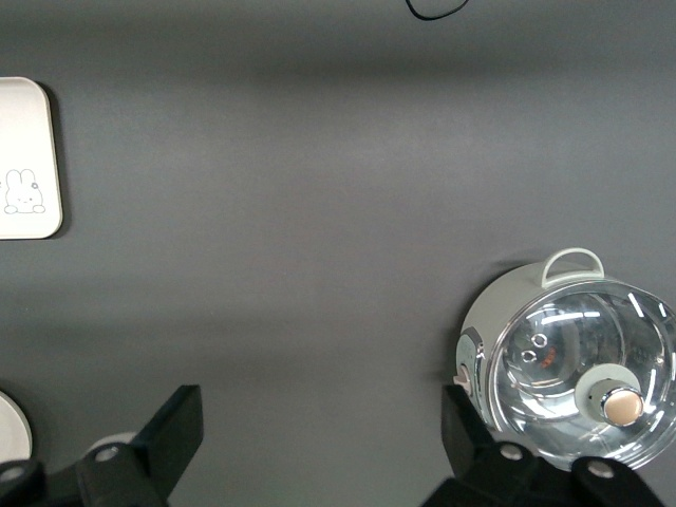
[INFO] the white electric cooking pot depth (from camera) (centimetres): 50
